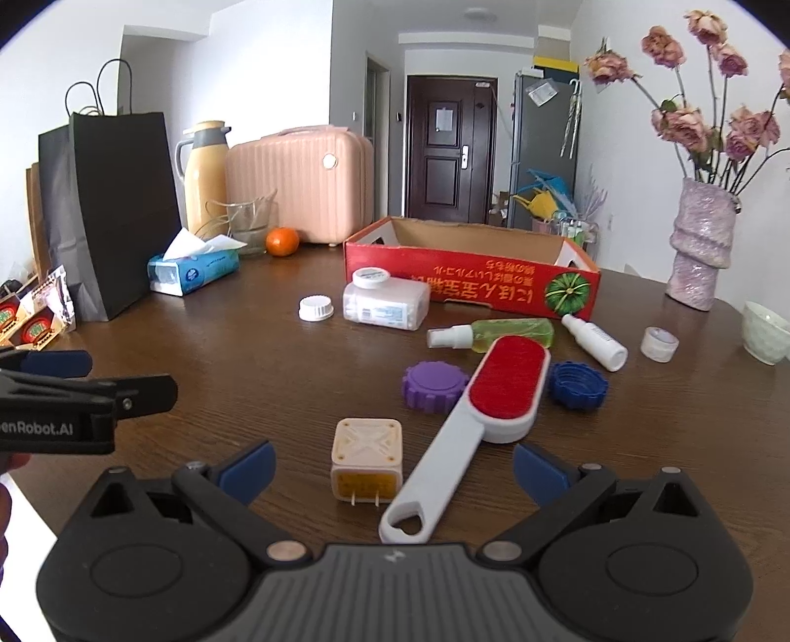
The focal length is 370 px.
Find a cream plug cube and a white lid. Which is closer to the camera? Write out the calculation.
Cream plug cube: pixel (369, 447), depth ≈ 20.4 cm
White lid: pixel (314, 308), depth ≈ 41.3 cm
Depths: 20.4 < 41.3
Answer: cream plug cube
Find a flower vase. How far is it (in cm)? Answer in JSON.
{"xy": [692, 275], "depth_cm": 51.1}
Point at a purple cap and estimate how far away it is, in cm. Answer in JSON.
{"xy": [434, 386], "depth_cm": 28.1}
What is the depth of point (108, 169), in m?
0.373
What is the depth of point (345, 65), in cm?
241.3
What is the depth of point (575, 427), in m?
0.263
